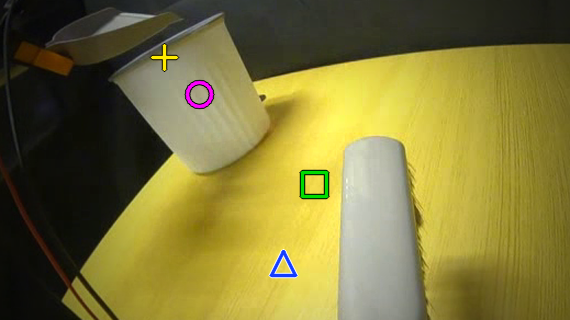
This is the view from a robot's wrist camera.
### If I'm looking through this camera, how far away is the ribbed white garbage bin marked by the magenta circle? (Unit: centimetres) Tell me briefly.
Estimated at 48.0 cm.

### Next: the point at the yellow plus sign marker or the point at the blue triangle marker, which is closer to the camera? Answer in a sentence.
That would be the point at the blue triangle marker.

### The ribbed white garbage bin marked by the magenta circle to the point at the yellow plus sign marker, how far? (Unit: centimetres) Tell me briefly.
~8.1 cm

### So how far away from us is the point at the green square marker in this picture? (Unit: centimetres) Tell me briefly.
About 41.8 cm.

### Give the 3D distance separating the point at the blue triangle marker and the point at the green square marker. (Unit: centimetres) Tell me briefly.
Approximately 12.3 cm.

